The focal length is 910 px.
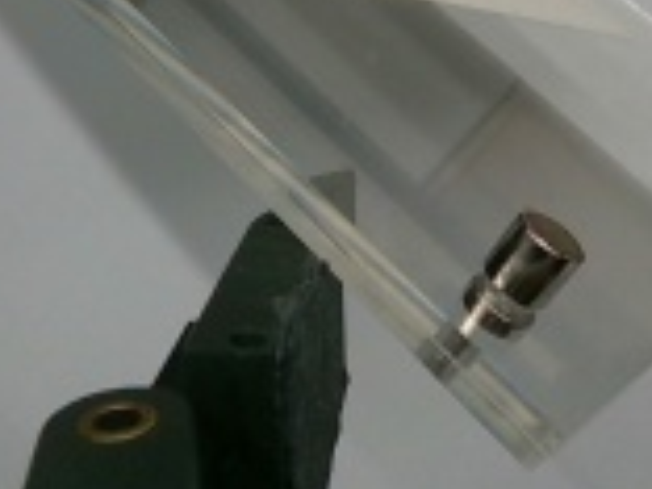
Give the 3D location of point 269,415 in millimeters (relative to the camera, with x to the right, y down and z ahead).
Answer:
(-4, 14, 75)

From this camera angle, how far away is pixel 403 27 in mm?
273

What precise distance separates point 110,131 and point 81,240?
33 mm

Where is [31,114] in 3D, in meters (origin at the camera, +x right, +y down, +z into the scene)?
(-0.072, -0.032, 0.235)

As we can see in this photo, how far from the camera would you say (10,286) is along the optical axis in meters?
0.21

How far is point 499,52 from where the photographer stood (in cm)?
27.3

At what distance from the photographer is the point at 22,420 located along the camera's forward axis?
0.20 meters

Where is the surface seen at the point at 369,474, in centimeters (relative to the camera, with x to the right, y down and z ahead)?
(0.9, 4.6, 18.4)

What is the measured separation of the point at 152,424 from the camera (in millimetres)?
71

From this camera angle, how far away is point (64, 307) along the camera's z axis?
0.21 meters

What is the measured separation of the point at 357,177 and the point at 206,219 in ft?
0.13

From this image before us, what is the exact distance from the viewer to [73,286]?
0.21 metres

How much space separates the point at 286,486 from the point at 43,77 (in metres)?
0.19

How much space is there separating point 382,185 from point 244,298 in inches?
5.90

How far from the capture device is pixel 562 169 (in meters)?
0.24

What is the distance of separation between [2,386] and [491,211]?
11.9 cm

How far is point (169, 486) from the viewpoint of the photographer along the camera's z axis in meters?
0.06
